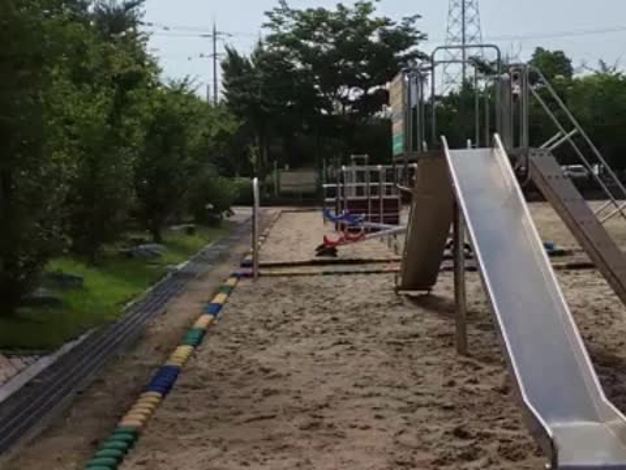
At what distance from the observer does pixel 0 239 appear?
34.2ft

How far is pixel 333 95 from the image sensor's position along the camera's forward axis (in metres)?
53.1

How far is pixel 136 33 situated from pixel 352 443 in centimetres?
2113

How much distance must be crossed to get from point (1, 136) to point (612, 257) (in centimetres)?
583

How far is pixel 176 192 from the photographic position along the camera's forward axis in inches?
879

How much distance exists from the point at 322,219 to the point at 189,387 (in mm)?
27361

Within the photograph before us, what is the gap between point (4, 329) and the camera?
1015 cm

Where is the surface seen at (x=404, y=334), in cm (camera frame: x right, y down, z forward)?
(93, 101, 1086)

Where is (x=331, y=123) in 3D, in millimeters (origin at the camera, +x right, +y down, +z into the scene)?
(931, -5495, 52622)

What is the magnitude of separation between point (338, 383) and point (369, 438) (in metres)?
1.80

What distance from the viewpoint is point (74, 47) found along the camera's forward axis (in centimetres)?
1122

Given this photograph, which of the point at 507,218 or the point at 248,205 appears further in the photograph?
the point at 248,205

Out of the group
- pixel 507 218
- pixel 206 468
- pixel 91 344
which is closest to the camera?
pixel 206 468

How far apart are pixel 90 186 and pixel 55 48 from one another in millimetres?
6074

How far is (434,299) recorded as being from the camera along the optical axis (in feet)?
45.0

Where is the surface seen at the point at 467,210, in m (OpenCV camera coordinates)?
(1.20, -0.19, 8.35)

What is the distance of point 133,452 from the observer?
20.5ft

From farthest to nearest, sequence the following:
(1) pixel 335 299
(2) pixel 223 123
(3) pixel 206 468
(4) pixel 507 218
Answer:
(2) pixel 223 123
(1) pixel 335 299
(4) pixel 507 218
(3) pixel 206 468

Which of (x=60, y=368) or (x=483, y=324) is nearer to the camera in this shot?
(x=60, y=368)

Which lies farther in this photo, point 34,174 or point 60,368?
point 34,174

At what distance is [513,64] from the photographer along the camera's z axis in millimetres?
10682

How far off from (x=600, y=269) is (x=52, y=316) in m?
5.60

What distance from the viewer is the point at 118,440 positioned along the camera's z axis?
20.8ft
